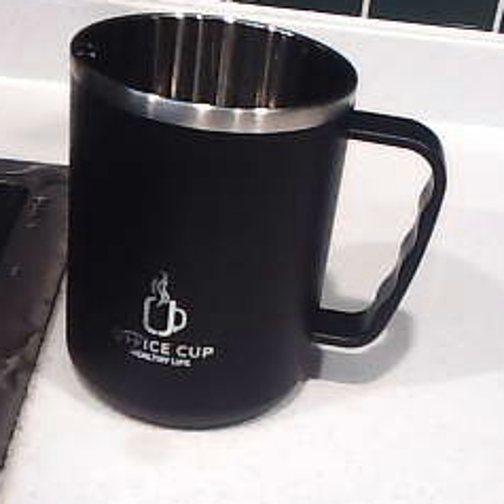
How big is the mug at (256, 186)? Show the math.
Real size ≈ 12.6 cm
Endpoints: (256, 24), (256, 414)
Apparent size = 414 - 24 = 390 px
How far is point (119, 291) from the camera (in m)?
0.281
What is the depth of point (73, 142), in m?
0.282
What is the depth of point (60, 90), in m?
0.540
